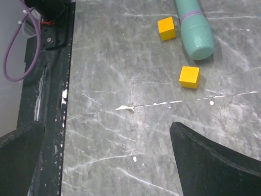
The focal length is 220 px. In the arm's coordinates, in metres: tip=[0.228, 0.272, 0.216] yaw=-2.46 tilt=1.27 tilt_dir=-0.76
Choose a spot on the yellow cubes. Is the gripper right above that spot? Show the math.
Yellow cubes: pixel (166, 28)
Where the gripper would land: (165, 158)
Gap right in the image ≈ 0.025 m
Gap up in the image ≈ 0.206 m
Image right, in the arm's axes = (cos(yaw), sin(yaw)) = (cos(-2.46), sin(-2.46)) = (-0.777, -0.630)
Image up, in the arm's axes = (-sin(yaw), cos(yaw)) = (0.630, -0.777)
Move = gap right × image right + gap up × image up = 0.025 × (-0.777, -0.630) + 0.206 × (0.630, -0.777) = (0.110, -0.176) m
Target = tip + move = (0.228, 0.272) + (0.110, -0.176) = (0.338, 0.096) m
Distance to move = √(0.110² + (-0.176)²) = 0.208 m
Lined up (within 0.02 m)? 0.208 ≥ 0.02, so no
